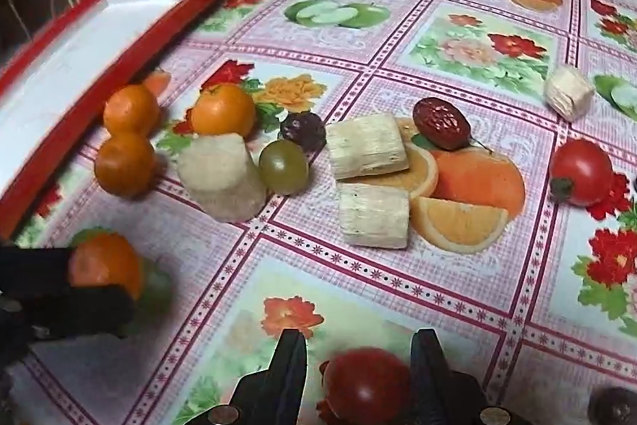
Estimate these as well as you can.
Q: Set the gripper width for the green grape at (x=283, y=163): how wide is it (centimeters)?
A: 2.2 centimeters
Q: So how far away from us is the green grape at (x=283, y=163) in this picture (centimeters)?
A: 17.7 centimeters
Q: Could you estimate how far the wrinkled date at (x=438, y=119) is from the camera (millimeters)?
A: 186 millimeters
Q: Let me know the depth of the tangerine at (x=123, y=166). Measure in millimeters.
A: 180 millimeters
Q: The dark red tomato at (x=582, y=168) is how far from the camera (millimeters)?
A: 156 millimeters
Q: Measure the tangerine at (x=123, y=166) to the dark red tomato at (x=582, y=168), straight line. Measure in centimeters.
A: 22.2 centimeters
